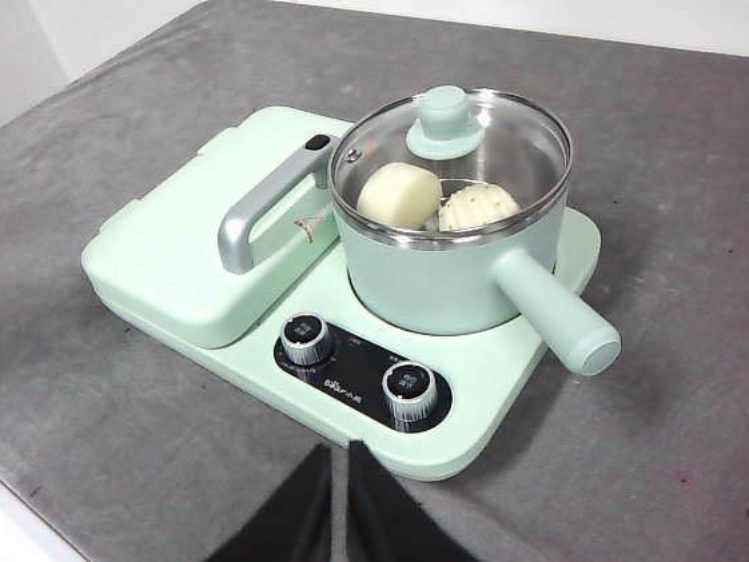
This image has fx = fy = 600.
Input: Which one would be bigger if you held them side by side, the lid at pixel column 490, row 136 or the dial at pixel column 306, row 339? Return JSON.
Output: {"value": "lid"}
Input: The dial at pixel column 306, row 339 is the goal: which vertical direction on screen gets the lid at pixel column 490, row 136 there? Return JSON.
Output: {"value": "down"}
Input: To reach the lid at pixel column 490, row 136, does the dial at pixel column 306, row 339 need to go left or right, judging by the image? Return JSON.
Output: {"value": "right"}
